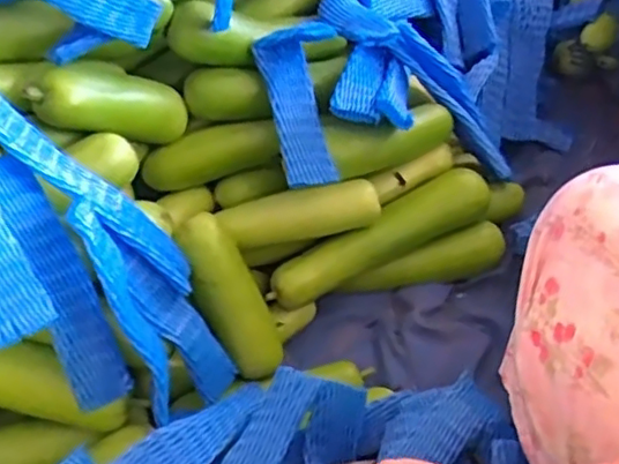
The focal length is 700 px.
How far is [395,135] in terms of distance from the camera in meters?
0.778

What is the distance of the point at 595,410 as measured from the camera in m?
0.406

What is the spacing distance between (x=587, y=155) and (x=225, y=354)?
22.98 inches

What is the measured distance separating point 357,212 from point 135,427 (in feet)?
1.047

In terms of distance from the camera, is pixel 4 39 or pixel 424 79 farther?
pixel 424 79

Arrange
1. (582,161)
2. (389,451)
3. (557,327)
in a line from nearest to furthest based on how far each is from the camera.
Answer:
1. (557,327)
2. (389,451)
3. (582,161)

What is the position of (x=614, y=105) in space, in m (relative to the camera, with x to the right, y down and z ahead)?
(0.420, -0.174, 0.939)

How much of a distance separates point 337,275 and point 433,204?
0.449 ft

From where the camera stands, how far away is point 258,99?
768 millimetres

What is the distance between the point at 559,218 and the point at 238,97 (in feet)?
1.391

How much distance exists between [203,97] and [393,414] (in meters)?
0.391

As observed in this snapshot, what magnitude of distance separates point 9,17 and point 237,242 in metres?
0.309

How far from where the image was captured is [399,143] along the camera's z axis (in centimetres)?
79.0

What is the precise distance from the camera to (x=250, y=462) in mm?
640

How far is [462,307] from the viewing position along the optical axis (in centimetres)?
81.5

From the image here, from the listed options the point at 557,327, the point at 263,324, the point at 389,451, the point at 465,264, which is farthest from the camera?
the point at 465,264

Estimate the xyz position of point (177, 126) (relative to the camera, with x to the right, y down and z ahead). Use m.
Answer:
(-0.142, -0.114, 0.764)

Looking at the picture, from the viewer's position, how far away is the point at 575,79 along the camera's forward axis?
1021 mm

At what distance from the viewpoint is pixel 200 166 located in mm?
794

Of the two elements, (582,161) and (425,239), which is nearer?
(425,239)

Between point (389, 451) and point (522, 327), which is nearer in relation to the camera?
point (522, 327)

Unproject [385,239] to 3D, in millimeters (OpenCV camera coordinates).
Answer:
(86, 9, 788)

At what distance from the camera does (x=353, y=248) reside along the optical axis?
0.786 metres
